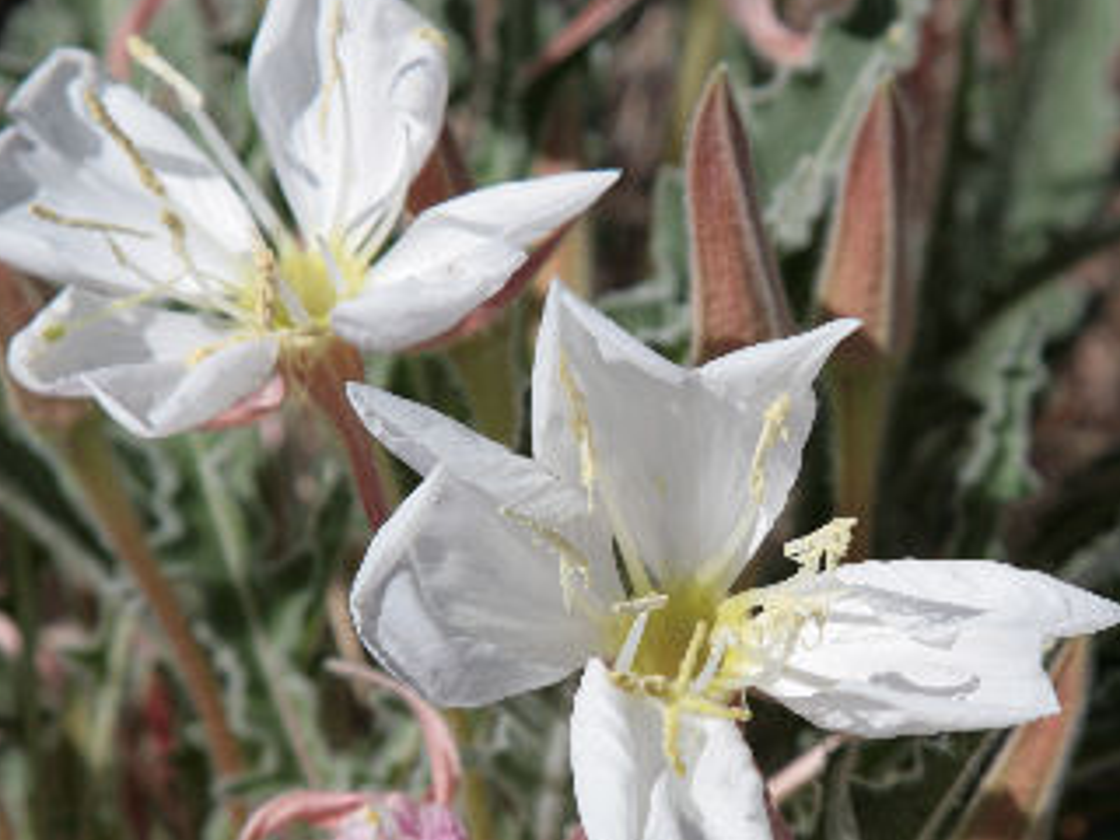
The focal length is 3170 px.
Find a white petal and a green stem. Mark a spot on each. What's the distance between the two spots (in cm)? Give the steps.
White petal: at (936, 649), depth ≈ 26.5 cm
Green stem: at (152, 586), depth ≈ 32.4 cm
Gap in the image plane ≈ 7.2 cm
Depth gap = 32.4 − 26.5 = 5.9 cm
Straight-line distance = √(gap in the image plane² + depth gap²) = √(7.2² + 5.9²) = 9.3 cm
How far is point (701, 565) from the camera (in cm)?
28.0
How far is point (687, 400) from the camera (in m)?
0.270
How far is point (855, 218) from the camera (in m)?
0.297
